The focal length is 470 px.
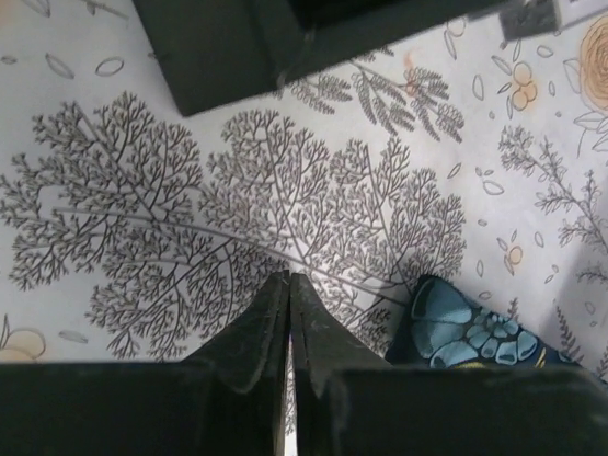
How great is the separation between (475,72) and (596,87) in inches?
2.64

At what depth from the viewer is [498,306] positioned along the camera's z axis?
0.643 ft

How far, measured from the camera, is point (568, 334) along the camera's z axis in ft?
0.714

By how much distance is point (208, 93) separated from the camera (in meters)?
0.095

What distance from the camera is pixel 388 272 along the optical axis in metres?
0.170

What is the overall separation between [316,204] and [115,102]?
67 mm

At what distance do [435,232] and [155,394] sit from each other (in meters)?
0.156

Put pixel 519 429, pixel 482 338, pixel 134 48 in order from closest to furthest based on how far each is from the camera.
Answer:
pixel 519 429 → pixel 134 48 → pixel 482 338

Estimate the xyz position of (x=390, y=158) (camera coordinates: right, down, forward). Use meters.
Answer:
(0.030, -0.024, 0.163)

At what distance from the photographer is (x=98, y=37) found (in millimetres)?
121

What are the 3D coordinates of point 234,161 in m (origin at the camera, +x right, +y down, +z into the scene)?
(-0.021, -0.020, 0.141)

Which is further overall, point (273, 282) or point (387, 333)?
point (387, 333)

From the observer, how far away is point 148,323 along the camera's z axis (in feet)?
0.453

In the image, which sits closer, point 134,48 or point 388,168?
point 134,48

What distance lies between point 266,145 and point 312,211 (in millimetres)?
26

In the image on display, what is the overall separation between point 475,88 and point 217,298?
0.119 meters

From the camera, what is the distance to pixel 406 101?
0.162m

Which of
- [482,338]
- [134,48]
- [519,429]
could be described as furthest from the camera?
[482,338]

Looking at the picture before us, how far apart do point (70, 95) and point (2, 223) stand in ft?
0.122

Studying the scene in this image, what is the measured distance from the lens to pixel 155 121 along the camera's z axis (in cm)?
13.0

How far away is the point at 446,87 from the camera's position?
0.168m

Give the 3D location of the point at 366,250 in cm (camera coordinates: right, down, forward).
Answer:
(2.2, 0.8, 16.5)

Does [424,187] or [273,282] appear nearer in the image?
[273,282]
